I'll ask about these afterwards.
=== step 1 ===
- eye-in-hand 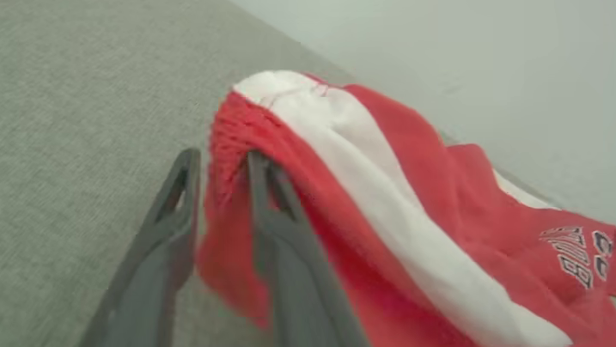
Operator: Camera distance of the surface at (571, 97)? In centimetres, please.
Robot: about 58.0 cm
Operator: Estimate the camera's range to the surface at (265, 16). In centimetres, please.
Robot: about 53.3 cm
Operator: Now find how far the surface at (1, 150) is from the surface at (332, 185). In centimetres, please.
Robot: about 13.6 cm
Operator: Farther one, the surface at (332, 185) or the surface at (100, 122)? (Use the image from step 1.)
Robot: the surface at (100, 122)
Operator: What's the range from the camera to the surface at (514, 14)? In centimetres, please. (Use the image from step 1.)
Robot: about 52.1 cm
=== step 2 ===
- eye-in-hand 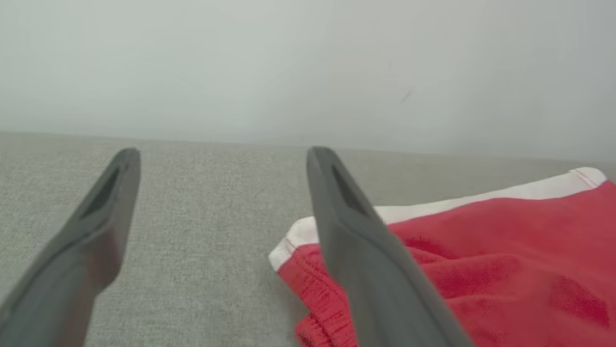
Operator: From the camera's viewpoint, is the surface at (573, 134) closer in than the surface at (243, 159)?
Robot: no
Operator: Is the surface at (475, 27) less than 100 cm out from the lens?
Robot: yes
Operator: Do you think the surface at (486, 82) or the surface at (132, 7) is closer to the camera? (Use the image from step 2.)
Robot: the surface at (132, 7)
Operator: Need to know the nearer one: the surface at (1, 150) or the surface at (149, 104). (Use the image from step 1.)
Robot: the surface at (1, 150)
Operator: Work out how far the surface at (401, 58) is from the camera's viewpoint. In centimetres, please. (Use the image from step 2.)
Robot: about 50.2 cm
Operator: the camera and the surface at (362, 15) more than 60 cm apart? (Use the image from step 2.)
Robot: no
